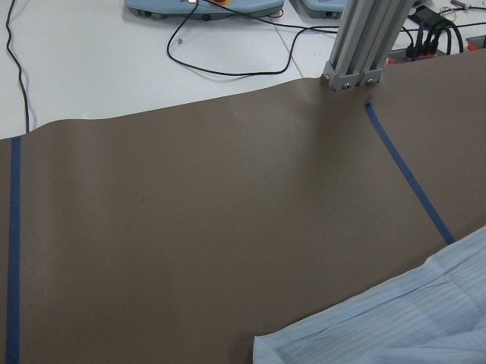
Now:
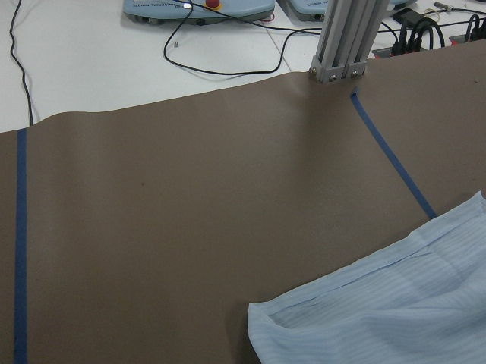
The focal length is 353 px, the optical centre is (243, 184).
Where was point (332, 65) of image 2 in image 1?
[347, 72]
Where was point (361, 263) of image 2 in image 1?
[374, 292]
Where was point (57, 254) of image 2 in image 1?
[51, 277]
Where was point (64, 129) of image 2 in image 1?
[60, 138]
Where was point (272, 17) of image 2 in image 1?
[280, 13]
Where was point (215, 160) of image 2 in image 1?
[220, 174]
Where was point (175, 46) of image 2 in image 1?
[179, 43]
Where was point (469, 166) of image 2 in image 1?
out of view
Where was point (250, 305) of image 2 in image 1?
[256, 339]
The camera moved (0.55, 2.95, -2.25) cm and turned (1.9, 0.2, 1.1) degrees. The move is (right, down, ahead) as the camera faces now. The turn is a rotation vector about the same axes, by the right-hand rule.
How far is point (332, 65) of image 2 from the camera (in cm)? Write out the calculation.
Same point in image 1: (347, 72)
Lens distortion: small
Without the rotation = (347, 72) rotated by (-1.9, -0.2, -1.1) degrees = (343, 83)
Shift in y = 83 − 65 = 18 px
Pixels from centre = 83 − 184 = -101 px
Depth = (focal length × move down − pixels from centre × move ahead) / shift = (353 × 2.95 − (-101) × (-2.25)) / 18 = (1041.35 − 227.25) / 18 = 814.1 / 18 = 45.2 cm
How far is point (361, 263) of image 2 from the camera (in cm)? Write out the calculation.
Same point in image 1: (374, 292)
Lens distortion: small
Without the rotation = (374, 292) rotated by (-1.9, -0.2, -1.1) degrees = (376, 302)
Shift in y = 302 − 263 = 39 px
Pixels from centre = 302 − 184 = 118 px
Depth = (focal length × move down − pixels from centre × move ahead) / shift = (353 × 2.95 − 118 × (-2.25)) / 39 = (1041.35 − (-265.5)) / 39 = 1306.85 / 39 = 33.5 cm
